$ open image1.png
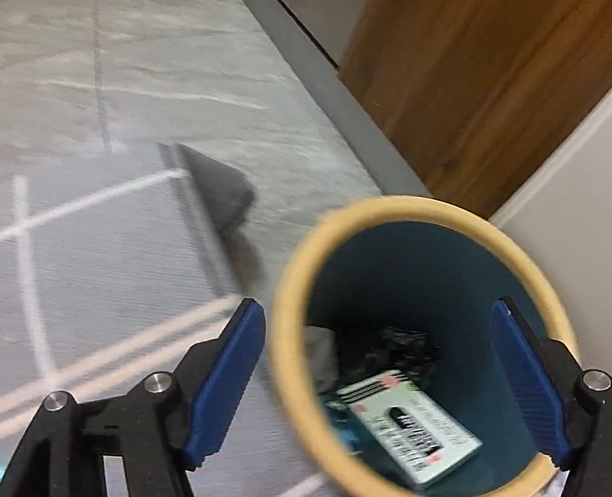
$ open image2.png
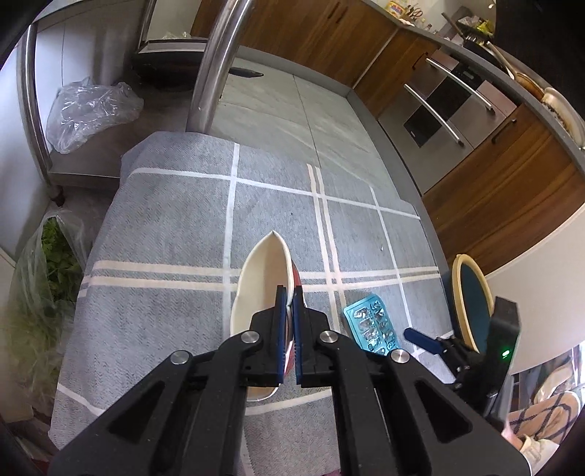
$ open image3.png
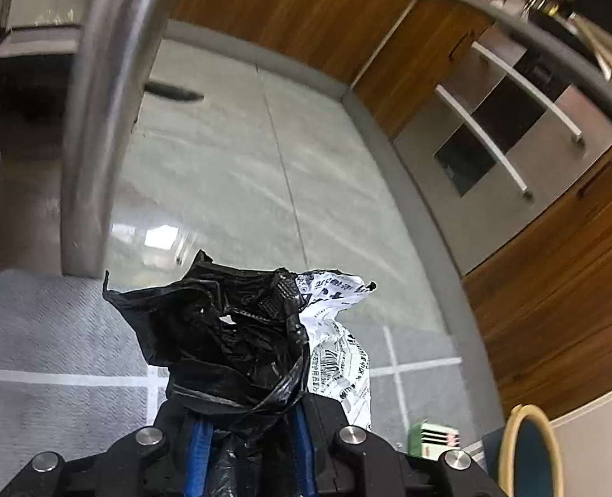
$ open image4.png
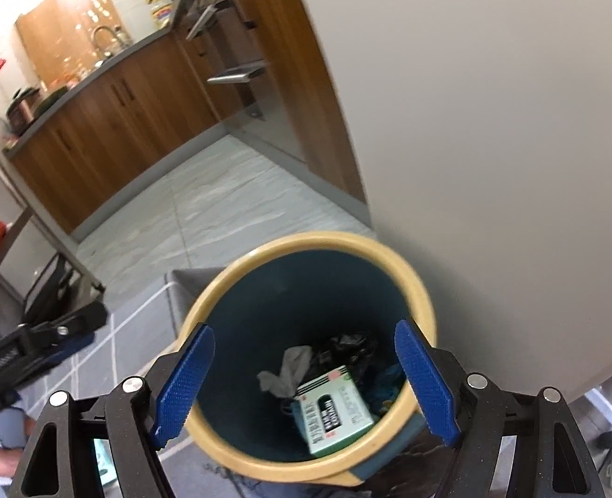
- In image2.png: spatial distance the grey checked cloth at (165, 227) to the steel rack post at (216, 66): 19.1 cm
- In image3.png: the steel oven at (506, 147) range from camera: 79.6 cm
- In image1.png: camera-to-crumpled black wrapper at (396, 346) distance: 39.6 cm
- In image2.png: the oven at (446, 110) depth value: 67.5 cm
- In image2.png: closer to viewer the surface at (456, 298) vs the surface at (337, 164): the surface at (456, 298)
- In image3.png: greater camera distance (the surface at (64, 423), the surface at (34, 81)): the surface at (34, 81)
